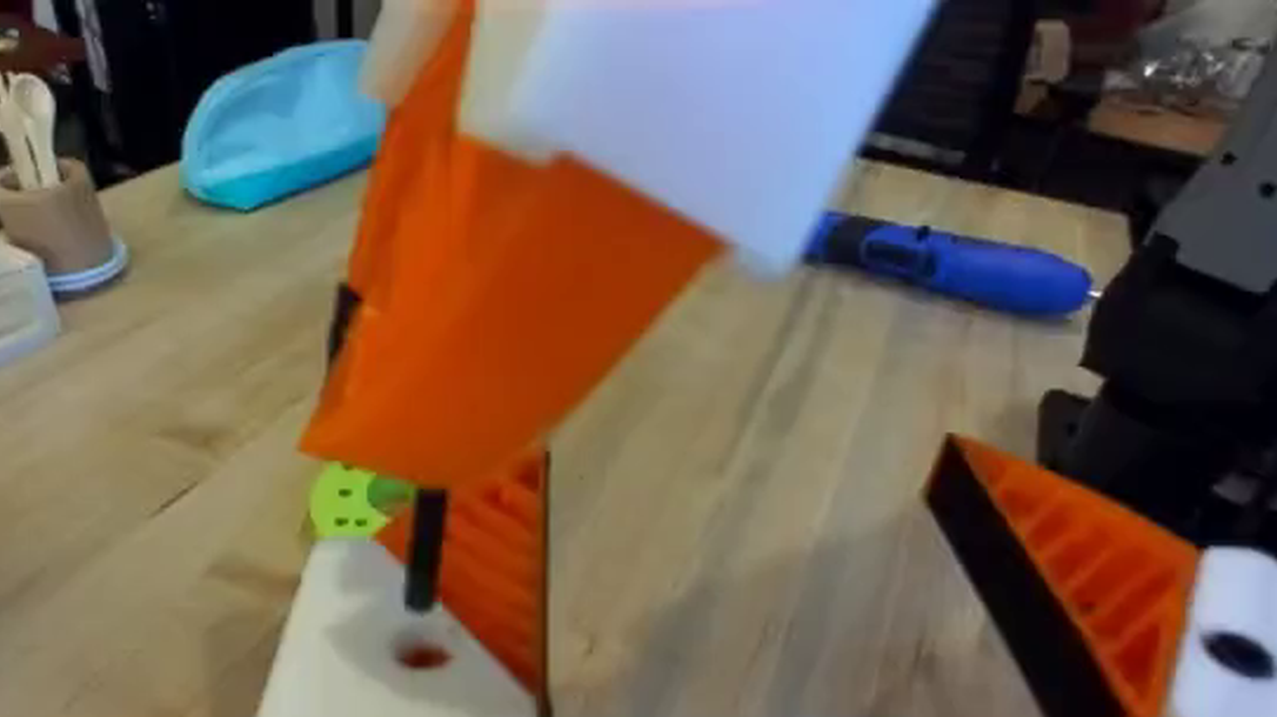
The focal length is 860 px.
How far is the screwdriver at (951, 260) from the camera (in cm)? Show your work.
Actual size ≈ 4.0 cm
Endpoints: (945, 292), (957, 237)
Size in pixels = √((957 - 945)² + (292 - 237)²) = 56 px
Distance = focal length × actual size / size in pixels = 860 × 4.0 / 56 = 61.4 cm
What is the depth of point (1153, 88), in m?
1.499
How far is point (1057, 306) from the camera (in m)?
0.599
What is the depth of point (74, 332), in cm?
52.0
